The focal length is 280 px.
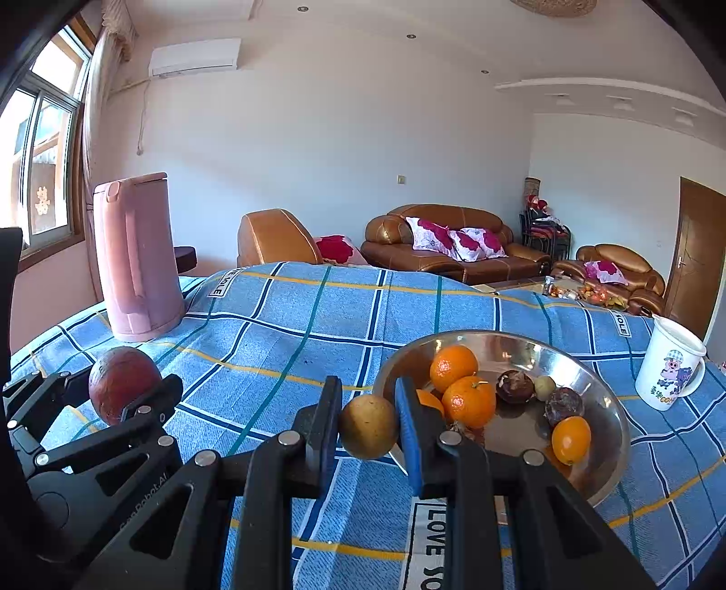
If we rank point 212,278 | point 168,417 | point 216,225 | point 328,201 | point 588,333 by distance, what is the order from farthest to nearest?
point 328,201
point 216,225
point 212,278
point 588,333
point 168,417

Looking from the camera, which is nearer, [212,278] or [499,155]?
[212,278]

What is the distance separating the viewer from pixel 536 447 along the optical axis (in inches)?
7.33

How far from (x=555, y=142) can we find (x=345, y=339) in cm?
478.8

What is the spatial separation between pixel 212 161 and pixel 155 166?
51.9 centimetres

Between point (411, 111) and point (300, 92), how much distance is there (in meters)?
1.209

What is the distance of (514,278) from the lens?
2.554 meters

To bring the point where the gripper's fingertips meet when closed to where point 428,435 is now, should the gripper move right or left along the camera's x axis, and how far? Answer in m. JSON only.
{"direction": "right", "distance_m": 0.019}

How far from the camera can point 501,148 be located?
311.8cm

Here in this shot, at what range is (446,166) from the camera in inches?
112.06

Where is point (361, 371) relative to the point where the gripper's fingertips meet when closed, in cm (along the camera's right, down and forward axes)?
(-0.5, 2.5, 15.8)

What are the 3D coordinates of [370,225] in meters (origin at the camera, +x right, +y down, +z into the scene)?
(0.044, -0.852, 2.637)

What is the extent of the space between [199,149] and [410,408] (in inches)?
99.74

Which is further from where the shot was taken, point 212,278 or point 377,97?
point 377,97

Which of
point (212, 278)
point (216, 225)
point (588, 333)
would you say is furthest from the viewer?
point (216, 225)

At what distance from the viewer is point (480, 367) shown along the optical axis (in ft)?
0.944

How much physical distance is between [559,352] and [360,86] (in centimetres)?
291.3

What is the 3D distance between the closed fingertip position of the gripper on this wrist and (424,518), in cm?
10.2

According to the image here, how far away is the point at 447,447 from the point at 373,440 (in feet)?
0.108

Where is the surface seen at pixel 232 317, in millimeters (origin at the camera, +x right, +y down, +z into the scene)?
(-179, 7, 345)

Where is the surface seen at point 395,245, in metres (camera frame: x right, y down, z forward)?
(0.263, -0.591, 2.397)

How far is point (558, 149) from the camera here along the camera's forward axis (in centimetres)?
296.9

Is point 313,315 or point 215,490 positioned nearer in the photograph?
point 215,490

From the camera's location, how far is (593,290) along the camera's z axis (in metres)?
1.520

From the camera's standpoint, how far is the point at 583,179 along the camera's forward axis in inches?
109.30

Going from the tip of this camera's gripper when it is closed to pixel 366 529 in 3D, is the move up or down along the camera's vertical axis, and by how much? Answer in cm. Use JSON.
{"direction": "down", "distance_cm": 9.3}

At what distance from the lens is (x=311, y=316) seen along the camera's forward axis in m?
0.357
